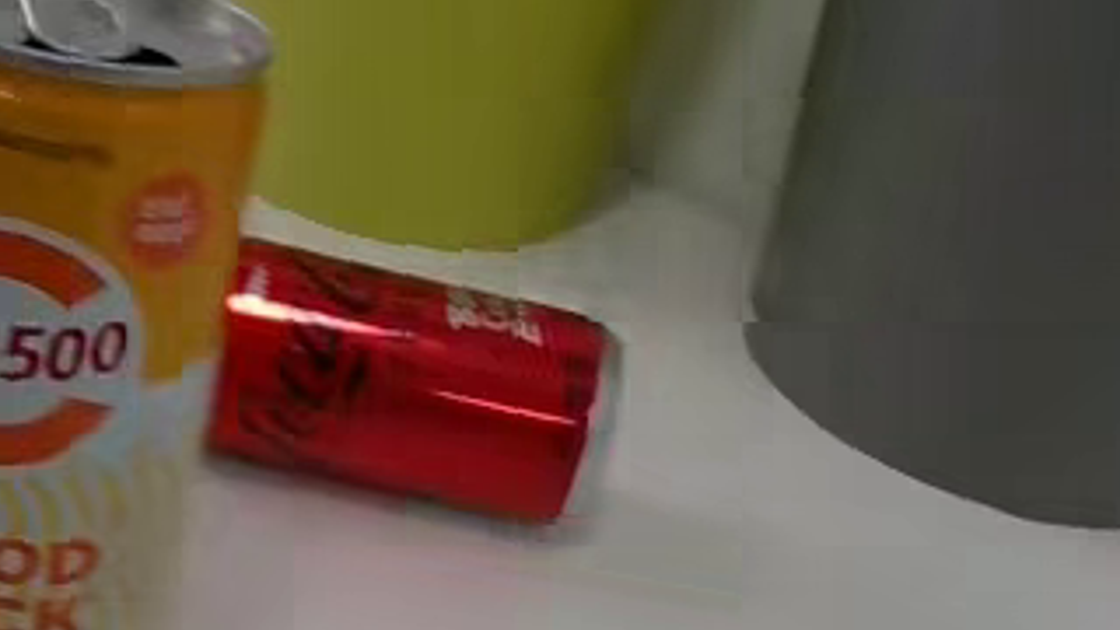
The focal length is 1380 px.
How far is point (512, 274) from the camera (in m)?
0.491
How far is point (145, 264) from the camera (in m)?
0.180
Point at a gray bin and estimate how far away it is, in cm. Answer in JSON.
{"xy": [1058, 78], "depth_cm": 35.9}
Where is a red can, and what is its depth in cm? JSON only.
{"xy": [407, 379], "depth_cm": 31.4}
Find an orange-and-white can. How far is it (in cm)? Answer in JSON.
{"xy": [50, 397], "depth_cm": 18.3}
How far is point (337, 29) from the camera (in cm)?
45.9
